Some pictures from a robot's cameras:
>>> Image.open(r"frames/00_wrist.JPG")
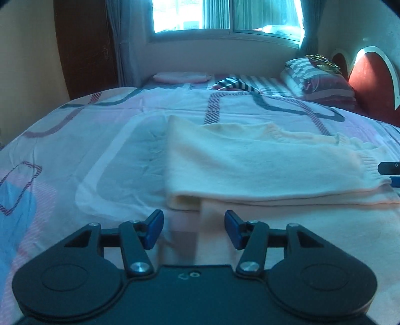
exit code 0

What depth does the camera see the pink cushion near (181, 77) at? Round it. 60 inches
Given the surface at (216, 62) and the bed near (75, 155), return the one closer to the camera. the bed near (75, 155)
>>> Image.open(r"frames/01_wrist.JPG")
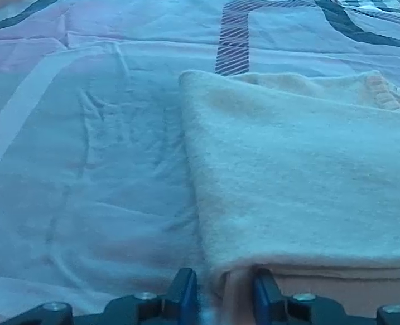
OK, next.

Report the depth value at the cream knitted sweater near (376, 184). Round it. 7 inches
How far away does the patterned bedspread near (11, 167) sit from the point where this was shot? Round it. 8 inches
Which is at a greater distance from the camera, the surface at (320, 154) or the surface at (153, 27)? the surface at (153, 27)
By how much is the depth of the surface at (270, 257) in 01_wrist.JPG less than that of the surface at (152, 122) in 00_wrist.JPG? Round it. 7 inches
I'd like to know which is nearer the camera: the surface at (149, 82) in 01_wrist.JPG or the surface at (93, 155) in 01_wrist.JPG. the surface at (93, 155) in 01_wrist.JPG
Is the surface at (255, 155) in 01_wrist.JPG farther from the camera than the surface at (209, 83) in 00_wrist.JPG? nope
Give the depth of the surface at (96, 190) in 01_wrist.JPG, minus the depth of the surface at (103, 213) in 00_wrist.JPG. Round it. 1 inch
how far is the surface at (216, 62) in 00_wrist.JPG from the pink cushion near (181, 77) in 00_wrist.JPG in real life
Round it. 18 inches
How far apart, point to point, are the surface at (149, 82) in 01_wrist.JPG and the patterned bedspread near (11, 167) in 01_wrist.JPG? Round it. 5 inches
